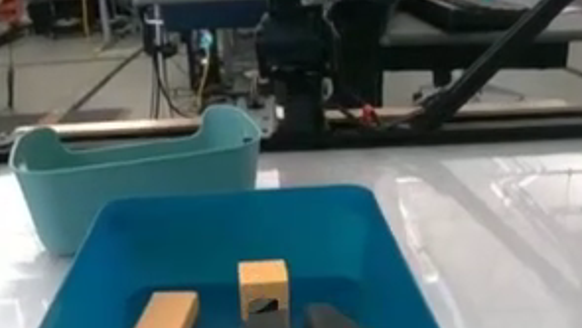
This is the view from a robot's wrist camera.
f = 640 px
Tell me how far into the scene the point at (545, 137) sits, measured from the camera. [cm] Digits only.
58.8
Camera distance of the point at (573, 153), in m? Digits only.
0.556
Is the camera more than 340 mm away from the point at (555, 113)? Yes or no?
yes
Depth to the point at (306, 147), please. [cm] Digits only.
58.8
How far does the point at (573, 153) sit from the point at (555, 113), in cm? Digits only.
8.2
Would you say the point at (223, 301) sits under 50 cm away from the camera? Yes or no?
yes
